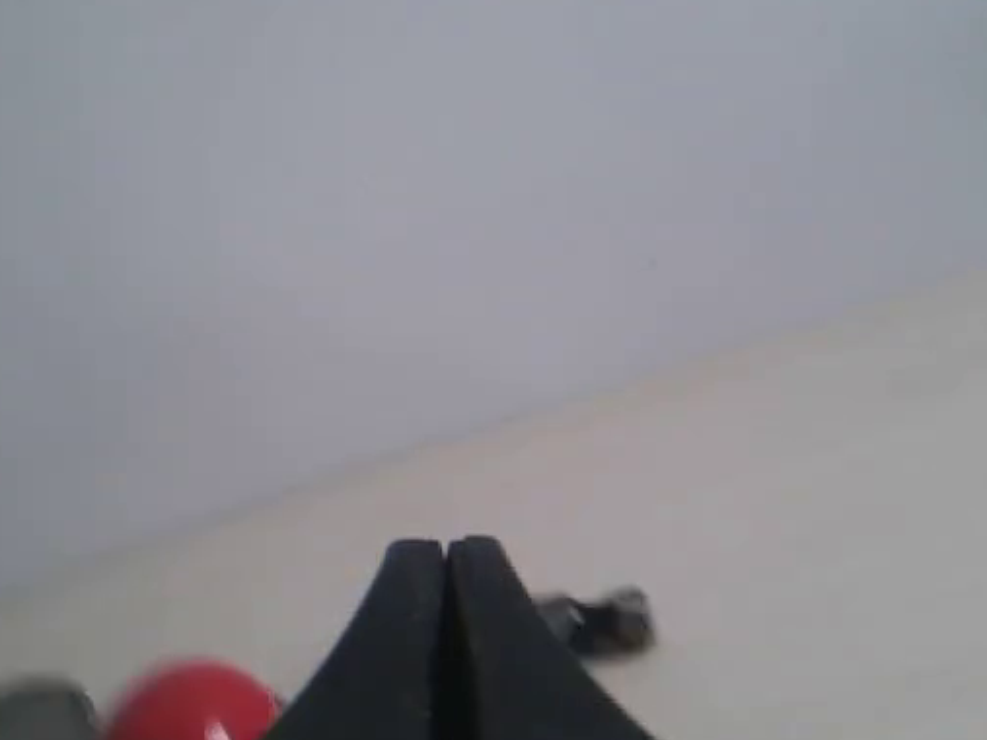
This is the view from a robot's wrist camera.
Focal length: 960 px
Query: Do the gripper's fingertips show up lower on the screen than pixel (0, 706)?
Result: no
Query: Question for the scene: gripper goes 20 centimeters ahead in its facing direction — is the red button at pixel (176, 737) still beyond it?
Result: yes
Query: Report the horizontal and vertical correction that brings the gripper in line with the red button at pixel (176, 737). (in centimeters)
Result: left 11.2, down 23.6
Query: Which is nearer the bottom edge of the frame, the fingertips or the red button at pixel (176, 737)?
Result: the red button at pixel (176, 737)
